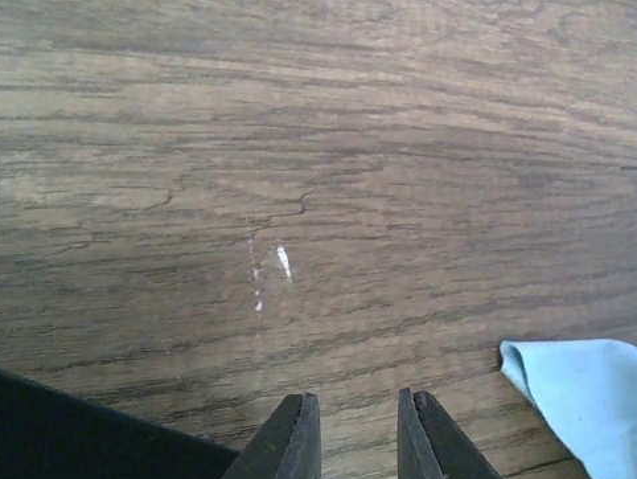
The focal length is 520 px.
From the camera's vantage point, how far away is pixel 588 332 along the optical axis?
213 millimetres

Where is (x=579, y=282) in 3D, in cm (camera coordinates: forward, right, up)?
(22.0, 11.5, -1.9)

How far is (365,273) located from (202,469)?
8.3cm

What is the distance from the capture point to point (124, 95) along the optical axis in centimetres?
17.6

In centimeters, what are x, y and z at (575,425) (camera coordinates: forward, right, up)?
(18.9, 9.7, -7.0)

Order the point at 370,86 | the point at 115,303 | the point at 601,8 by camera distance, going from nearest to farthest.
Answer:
the point at 115,303 < the point at 370,86 < the point at 601,8

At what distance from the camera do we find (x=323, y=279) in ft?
0.588

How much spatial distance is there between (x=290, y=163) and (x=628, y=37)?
242mm

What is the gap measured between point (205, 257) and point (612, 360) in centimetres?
16.3

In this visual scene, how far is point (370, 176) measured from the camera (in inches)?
7.84

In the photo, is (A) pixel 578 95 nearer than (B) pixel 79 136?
No

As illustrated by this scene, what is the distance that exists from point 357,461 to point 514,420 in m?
0.065

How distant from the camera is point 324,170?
19.3 cm

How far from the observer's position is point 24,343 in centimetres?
14.4

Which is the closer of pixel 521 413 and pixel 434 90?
pixel 521 413

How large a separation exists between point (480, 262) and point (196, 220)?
11.1 cm

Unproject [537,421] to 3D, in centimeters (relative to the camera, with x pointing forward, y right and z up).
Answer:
(19.0, 8.3, -6.9)

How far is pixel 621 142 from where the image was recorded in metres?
0.261

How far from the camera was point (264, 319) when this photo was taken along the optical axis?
0.168m

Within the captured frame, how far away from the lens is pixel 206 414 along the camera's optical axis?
15.4 cm

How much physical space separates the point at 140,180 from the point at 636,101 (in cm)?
26.6

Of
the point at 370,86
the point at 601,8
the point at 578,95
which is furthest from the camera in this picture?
the point at 601,8

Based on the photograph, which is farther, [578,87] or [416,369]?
[578,87]
